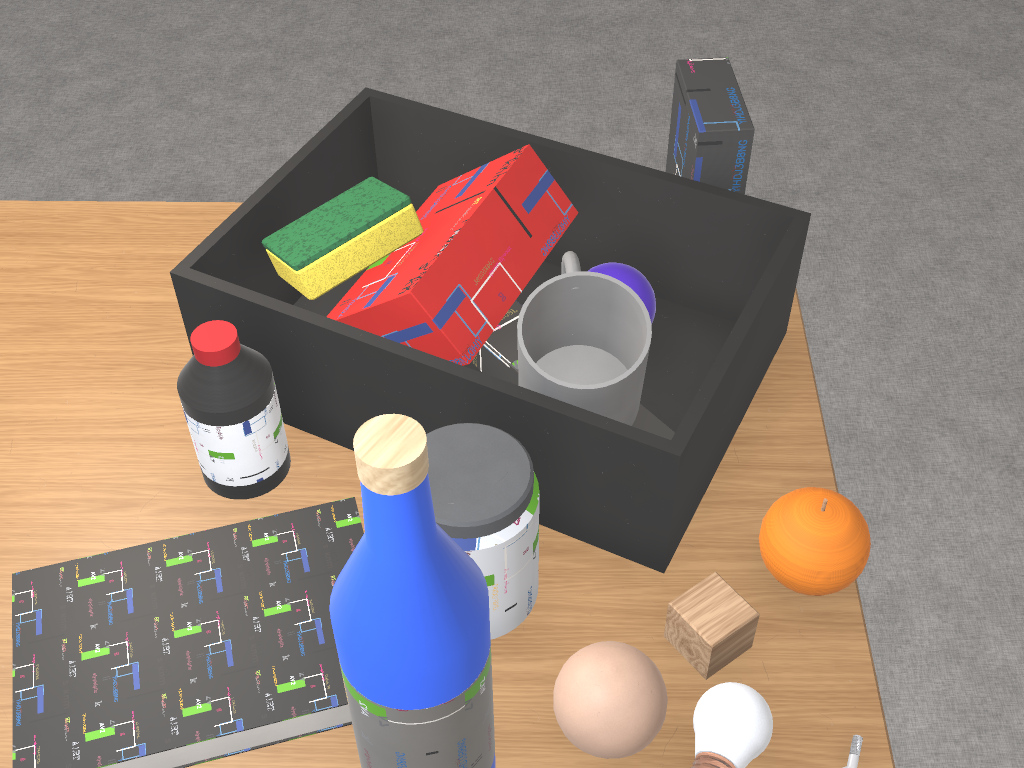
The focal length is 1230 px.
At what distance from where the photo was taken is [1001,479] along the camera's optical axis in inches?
68.70

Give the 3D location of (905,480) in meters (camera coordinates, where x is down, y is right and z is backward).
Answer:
(0.137, 0.560, -1.745)

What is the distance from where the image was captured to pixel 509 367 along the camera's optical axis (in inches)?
35.62

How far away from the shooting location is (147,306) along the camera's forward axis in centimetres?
100.8

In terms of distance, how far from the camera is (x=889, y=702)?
4.929 ft

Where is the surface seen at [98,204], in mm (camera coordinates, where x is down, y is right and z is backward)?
(-162, -372, -1104)

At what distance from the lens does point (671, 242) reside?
3.148 feet

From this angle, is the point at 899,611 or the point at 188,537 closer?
the point at 188,537

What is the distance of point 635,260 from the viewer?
3.247 ft

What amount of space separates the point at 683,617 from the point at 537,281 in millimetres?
364

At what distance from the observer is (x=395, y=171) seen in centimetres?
105.0

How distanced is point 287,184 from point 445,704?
1.589 feet

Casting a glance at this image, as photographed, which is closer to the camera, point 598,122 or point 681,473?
point 681,473

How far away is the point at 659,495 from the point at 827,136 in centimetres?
173.3

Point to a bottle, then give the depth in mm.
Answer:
(233, 414), 805 mm

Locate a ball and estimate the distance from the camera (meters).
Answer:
[610, 700], 0.685 meters

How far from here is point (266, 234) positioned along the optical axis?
3.060ft

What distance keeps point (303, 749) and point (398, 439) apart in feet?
1.025
